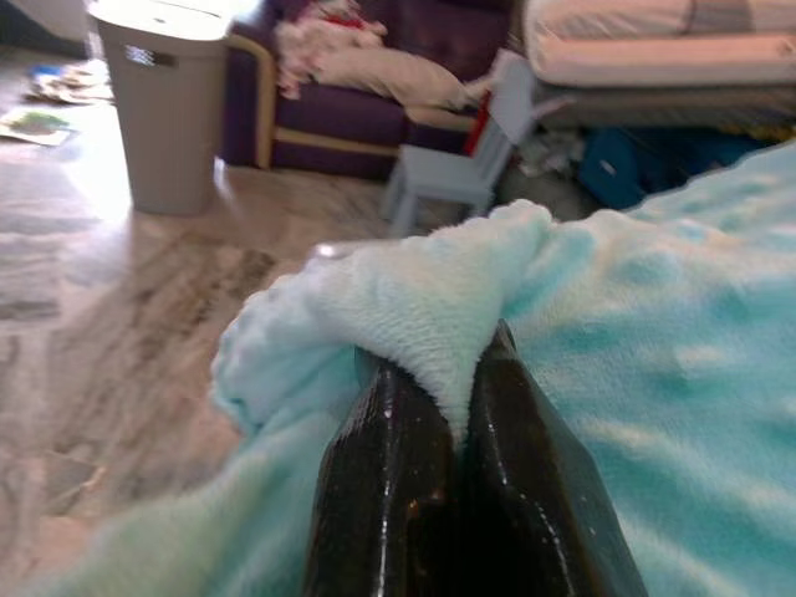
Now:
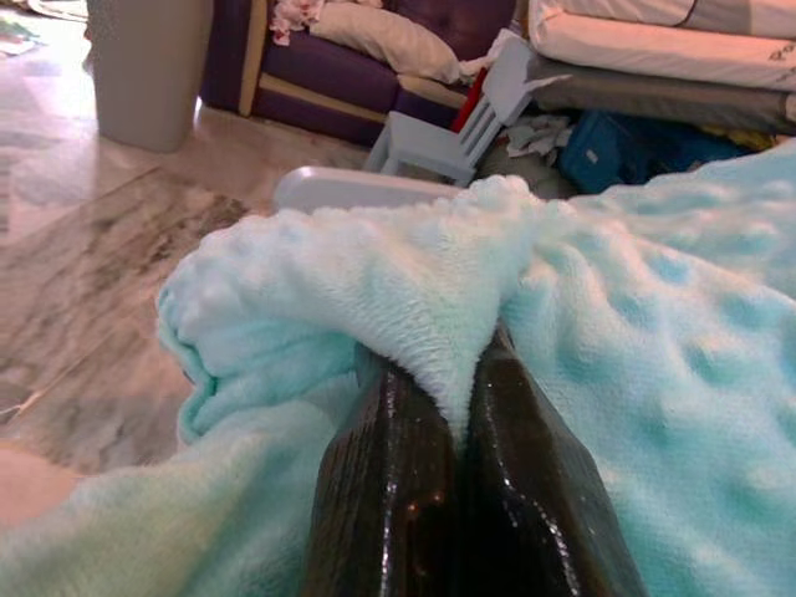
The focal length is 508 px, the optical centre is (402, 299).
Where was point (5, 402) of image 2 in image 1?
[72, 480]
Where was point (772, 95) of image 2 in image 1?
[786, 89]
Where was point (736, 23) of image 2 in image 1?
[738, 24]
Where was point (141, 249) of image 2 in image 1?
[180, 315]
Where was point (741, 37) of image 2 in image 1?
[745, 38]
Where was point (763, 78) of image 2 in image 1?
[773, 75]
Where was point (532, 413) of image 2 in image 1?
on the gripper
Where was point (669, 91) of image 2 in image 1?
[678, 100]
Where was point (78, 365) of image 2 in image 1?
[135, 436]
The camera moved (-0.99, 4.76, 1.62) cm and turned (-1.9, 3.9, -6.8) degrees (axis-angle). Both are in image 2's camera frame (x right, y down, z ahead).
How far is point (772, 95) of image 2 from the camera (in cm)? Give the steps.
Same point in image 1: (786, 89)
Lens distortion: small
With the camera's turn undone = (786, 89) rotated by (1.9, -3.9, 6.8) degrees = (760, 123)
Disparity in y = 123 - 95 = 28 px
Pixels from centre = 123 - 299 = -176 px
Depth = (focal length * move down - pixels from centre * move ahead) / disparity = (508 * 4.76 - (-176) * 1.62) / 28 = (2418.08 - (-285.12)) / 28 = 2703.2 / 28 = 96.5 cm
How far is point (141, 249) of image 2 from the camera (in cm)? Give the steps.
Same point in image 1: (180, 315)
Lens distortion: small
With the camera's turn undone = (180, 315) rotated by (1.9, -3.9, 6.8) degrees = (138, 269)
Disparity in y = 269 - 249 = 20 px
Pixels from centre = 269 - 299 = -30 px
Depth = (focal length * move down - pixels from centre * move ahead) / disparity = (508 * 4.76 - (-30) * 1.62) / 20 = (2418.08 - (-48.6)) / 20 = 2466.68 / 20 = 123.3 cm
